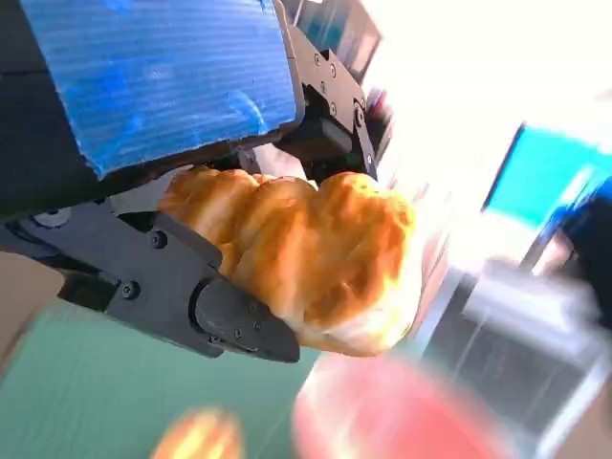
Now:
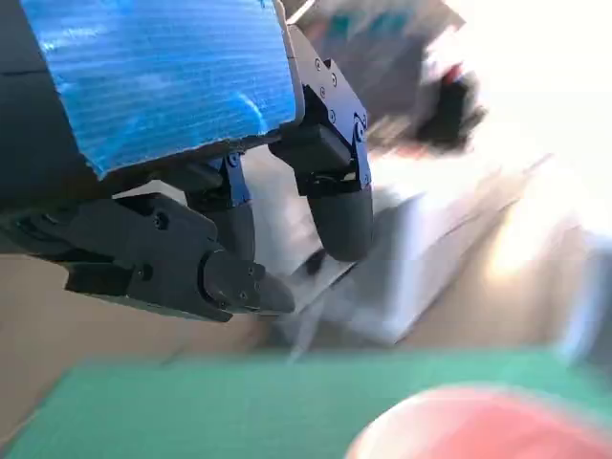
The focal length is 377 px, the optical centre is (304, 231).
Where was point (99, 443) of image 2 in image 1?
[73, 391]
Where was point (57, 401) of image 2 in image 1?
[24, 354]
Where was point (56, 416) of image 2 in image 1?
[27, 367]
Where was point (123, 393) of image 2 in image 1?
[85, 354]
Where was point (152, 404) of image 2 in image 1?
[112, 366]
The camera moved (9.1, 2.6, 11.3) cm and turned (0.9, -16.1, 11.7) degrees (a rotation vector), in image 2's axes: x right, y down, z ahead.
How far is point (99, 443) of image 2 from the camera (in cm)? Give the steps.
In image 1: (73, 391)
Lens distortion: small
Without the rotation = (73, 391) rotated by (-0.9, 16.1, -11.7) degrees = (231, 410)
Disparity in x = 231 − 99 = 132 px
Pixels from centre = 231 − 304 = -73 px
Depth = (focal length × move right − pixels from centre × move ahead) / disparity = (377 × 9.1 − (-73) × 11.3) / 132 = (3430.7 − (-824.9)) / 132 = 4255.6 / 132 = 32.2 cm
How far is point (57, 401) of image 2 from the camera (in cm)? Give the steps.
In image 1: (24, 354)
Lens distortion: small
Without the rotation = (24, 354) rotated by (-0.9, 16.1, -11.7) degrees = (187, 381)
Disparity in x = 187 − 57 = 130 px
Pixels from centre = 187 − 304 = -117 px
Depth = (focal length × move right − pixels from centre × move ahead) / disparity = (377 × 9.1 − (-117) × 11.3) / 130 = (3430.7 − (-1322.1)) / 130 = 4752.8 / 130 = 36.6 cm
